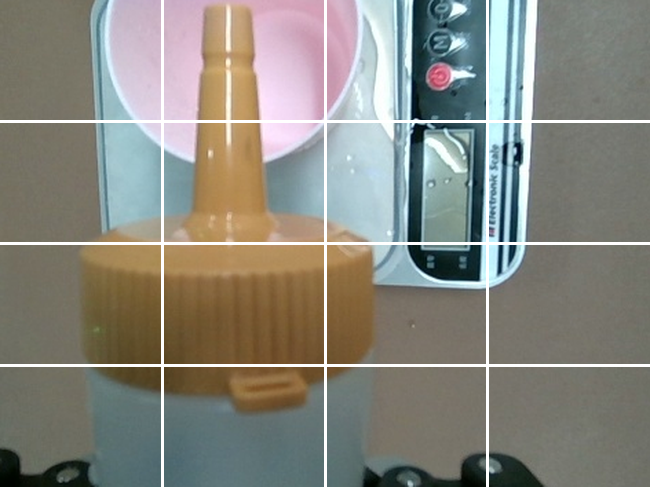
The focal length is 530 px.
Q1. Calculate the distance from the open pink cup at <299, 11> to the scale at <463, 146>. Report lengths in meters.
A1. 0.092 m

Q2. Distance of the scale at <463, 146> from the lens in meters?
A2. 0.241 m

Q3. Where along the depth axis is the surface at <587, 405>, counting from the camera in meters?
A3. 0.271 m

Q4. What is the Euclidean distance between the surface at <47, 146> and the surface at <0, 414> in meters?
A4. 0.174 m

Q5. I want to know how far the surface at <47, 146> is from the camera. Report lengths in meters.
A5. 0.291 m

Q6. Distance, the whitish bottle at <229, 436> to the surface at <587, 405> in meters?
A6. 0.253 m

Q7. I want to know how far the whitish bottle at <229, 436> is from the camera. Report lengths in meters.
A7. 0.067 m

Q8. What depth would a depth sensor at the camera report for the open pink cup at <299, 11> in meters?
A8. 0.207 m

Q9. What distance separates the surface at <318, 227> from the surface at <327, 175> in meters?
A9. 0.025 m

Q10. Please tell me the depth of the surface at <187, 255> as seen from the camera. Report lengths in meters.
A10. 0.068 m

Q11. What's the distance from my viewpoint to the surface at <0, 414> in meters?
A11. 0.323 m

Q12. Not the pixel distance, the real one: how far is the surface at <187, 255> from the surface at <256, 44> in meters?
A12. 0.173 m

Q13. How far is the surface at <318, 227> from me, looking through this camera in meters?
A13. 0.227 m

